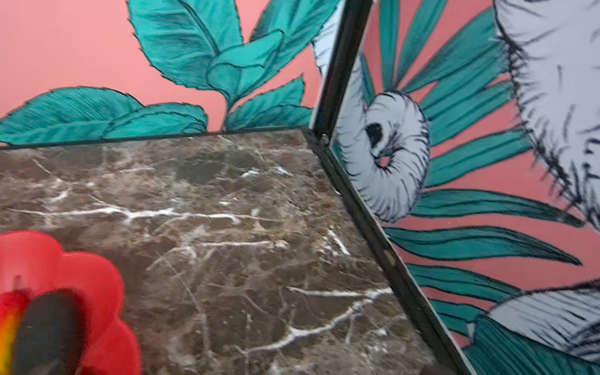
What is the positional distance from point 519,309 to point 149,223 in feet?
1.26

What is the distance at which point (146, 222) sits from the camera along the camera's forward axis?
393 mm

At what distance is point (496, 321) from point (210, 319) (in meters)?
0.28

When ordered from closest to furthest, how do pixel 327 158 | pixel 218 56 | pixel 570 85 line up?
pixel 570 85, pixel 218 56, pixel 327 158

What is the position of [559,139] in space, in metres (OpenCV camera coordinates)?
(0.197, -0.035, 0.314)

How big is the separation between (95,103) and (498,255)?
20.69 inches

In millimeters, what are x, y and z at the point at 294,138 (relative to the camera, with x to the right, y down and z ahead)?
(-12, -72, 566)

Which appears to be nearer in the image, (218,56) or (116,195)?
(116,195)

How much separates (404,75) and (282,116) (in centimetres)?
21.7

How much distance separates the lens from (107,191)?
1.348ft

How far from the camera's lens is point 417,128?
44.6 cm

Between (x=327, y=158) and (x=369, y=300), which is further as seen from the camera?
(x=327, y=158)

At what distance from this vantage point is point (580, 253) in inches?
12.27

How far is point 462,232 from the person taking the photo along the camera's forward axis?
1.353ft

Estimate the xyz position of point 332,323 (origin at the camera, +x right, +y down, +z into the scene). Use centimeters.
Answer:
(2.9, 12.9, 36.6)

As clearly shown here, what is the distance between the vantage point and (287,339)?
0.34 metres

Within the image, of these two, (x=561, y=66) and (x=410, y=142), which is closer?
(x=561, y=66)

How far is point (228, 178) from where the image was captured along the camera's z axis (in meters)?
0.47

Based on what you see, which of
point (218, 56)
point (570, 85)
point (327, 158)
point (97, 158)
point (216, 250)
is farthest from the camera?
point (327, 158)

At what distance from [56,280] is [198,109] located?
0.32 metres

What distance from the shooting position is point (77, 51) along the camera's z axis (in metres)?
0.42

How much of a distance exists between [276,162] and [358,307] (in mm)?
223

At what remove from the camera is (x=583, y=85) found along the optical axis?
0.29 metres
